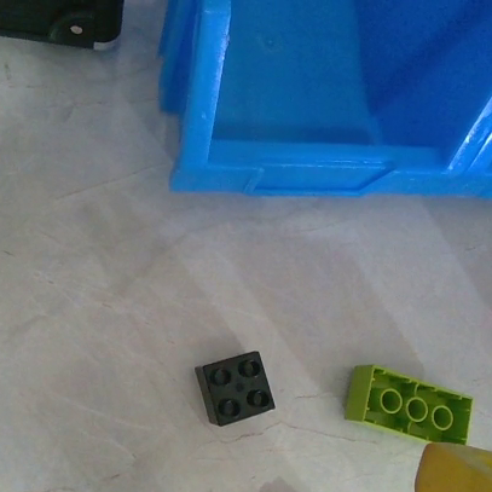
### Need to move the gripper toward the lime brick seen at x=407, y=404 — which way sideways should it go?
right

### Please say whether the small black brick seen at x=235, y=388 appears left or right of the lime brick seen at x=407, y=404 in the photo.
left

